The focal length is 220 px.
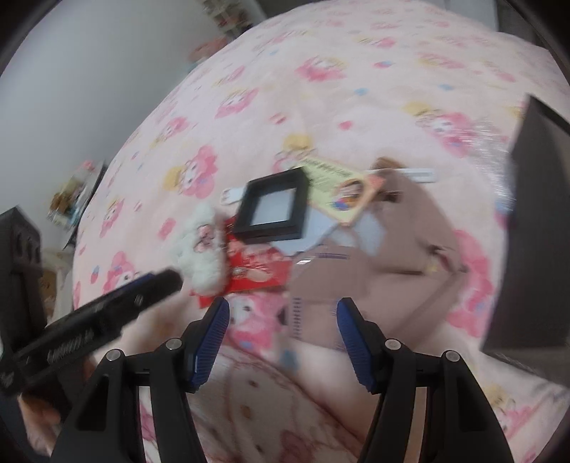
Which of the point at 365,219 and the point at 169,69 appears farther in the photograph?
the point at 169,69

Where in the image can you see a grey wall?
[89,71]

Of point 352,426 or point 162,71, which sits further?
point 162,71

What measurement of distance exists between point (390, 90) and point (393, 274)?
0.258 metres

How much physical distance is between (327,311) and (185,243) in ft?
0.492

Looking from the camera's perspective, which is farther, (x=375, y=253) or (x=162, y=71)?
(x=162, y=71)

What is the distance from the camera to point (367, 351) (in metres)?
0.071

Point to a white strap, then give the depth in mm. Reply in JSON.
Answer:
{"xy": [417, 175], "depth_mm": 177}

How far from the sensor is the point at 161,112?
1.589 ft

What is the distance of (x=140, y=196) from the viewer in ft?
1.016

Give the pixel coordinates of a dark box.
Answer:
(531, 232)

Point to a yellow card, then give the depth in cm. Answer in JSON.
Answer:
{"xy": [335, 182], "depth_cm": 19.3}

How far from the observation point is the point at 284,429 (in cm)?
9.6

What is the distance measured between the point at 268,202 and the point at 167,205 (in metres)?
0.166

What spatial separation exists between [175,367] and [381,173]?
19.8 cm

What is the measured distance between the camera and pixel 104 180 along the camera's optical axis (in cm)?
49.5

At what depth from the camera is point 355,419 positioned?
0.121m

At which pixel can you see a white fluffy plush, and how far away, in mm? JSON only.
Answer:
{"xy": [205, 249], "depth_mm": 199}

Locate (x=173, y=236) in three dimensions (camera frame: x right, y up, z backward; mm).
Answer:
(-140, 8, -259)

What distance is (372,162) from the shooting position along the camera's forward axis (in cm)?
20.0

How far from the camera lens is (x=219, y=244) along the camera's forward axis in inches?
8.13

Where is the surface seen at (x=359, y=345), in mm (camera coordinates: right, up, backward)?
(32, -42, -79)

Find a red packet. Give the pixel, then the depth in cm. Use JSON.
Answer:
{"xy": [257, 267], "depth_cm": 19.6}
